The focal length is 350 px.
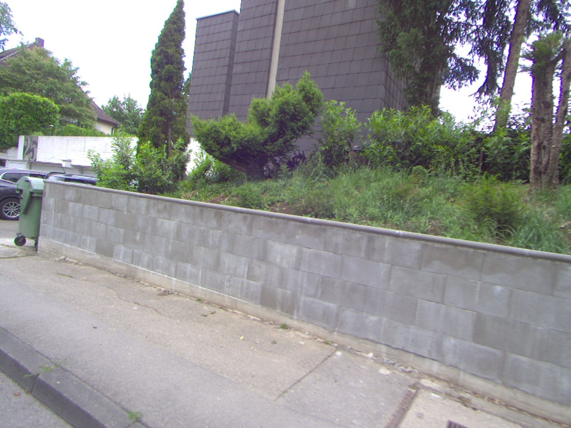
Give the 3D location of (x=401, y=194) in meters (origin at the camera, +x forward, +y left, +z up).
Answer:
(5.36, -1.79, 0.29)

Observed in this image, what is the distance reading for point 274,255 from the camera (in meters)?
4.04

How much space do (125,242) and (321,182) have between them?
3445 millimetres

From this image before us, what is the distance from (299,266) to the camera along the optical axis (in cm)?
385

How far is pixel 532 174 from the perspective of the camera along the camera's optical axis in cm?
556

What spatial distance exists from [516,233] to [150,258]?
4834 millimetres

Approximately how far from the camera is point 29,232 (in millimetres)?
7276

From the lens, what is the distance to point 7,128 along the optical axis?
2107cm

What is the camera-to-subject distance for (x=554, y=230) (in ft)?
12.9

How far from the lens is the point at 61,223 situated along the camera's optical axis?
6.63 metres

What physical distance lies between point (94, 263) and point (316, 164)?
4.12m

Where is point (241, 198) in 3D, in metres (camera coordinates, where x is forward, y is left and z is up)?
(5.87, 0.73, 0.25)

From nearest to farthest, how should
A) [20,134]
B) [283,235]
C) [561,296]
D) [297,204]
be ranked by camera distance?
[561,296]
[283,235]
[297,204]
[20,134]

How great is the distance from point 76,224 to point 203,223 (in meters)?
3.11

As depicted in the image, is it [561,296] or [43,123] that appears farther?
[43,123]

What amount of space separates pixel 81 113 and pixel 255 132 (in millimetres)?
25730

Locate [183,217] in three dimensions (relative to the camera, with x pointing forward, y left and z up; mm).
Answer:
(4892, 1393, -53)

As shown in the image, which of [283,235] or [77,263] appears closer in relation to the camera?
[283,235]

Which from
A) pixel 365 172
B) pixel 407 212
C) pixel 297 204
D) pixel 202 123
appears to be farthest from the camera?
pixel 202 123

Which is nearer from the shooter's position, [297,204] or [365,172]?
[297,204]

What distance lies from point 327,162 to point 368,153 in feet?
3.05

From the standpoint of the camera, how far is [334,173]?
7274 mm

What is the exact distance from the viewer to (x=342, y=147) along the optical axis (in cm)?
745
